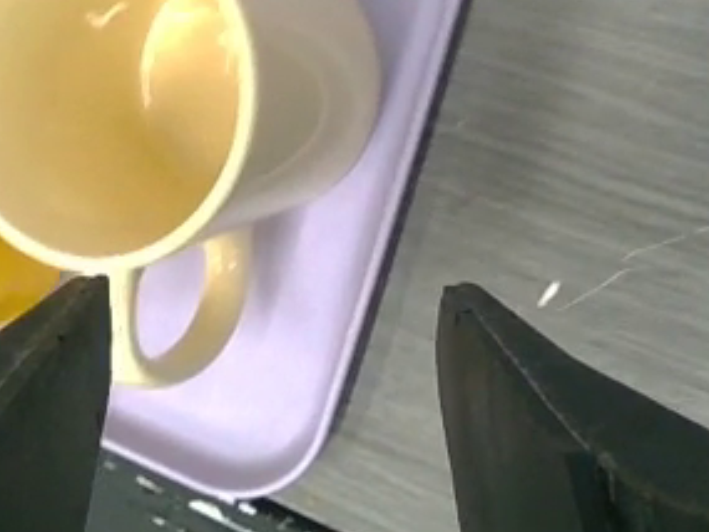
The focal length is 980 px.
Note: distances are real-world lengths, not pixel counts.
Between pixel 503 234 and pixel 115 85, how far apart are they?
12.0cm

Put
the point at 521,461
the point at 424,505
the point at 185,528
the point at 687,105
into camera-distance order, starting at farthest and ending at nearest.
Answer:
1. the point at 185,528
2. the point at 424,505
3. the point at 687,105
4. the point at 521,461

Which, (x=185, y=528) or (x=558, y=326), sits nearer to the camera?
(x=558, y=326)

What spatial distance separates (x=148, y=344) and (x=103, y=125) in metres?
0.08

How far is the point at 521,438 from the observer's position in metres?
0.10

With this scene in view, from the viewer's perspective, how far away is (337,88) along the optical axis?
0.798 feet

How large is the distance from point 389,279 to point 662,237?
0.256 feet

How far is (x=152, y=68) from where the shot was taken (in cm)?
29.1

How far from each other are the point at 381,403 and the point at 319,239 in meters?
0.05

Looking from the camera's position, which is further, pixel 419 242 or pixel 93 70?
pixel 419 242

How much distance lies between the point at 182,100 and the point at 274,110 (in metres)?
0.10

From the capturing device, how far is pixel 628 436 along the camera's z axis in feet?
0.29

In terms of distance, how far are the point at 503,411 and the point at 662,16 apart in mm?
184

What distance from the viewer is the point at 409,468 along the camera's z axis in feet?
1.00

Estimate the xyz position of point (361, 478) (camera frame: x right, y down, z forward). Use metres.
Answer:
(0.002, 0.065, 0.310)

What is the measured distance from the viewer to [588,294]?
27.9 centimetres

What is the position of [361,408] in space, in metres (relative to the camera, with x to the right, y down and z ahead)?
(0.002, 0.043, 0.305)

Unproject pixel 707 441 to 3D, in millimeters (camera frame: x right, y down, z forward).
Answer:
(30, 15, 88)

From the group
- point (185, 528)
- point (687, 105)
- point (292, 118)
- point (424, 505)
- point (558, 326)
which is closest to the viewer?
point (292, 118)

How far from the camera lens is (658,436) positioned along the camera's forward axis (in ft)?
0.29

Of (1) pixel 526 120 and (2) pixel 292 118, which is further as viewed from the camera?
(1) pixel 526 120

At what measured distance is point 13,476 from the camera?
0.10m

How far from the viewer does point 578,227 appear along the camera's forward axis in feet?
0.91
